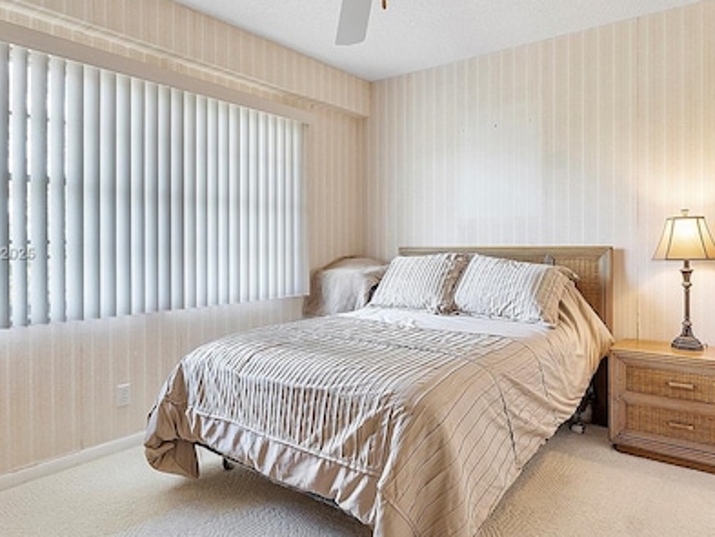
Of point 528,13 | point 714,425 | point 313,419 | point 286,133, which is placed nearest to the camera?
point 313,419

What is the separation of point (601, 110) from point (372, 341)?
2270 mm

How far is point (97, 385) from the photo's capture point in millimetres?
2922

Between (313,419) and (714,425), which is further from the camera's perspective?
(714,425)

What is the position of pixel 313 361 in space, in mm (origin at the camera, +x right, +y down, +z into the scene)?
(-171, 375, 2036)

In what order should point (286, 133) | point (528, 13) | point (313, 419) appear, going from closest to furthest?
point (313, 419) < point (528, 13) < point (286, 133)

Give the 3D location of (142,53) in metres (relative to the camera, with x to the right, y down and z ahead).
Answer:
(-1.30, -1.31, 3.05)

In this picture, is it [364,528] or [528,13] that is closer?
[364,528]

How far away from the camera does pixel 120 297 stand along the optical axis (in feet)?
9.65

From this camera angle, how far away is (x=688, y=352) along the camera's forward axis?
103 inches

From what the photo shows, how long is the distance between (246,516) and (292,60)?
3120 millimetres

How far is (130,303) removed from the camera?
2.98 m

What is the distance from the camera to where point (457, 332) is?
2.59 meters

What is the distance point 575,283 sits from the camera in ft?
10.8

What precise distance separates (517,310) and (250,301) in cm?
191

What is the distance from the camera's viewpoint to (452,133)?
396cm

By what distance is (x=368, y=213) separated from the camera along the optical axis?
4.59m

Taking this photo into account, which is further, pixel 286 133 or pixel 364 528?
pixel 286 133

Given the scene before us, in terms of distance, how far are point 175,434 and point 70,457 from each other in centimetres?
79

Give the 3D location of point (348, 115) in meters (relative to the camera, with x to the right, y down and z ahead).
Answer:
(-0.07, -1.40, 4.48)

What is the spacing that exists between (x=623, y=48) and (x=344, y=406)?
293 centimetres

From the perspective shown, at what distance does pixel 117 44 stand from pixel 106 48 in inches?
2.5

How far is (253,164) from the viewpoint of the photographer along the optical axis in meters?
3.66
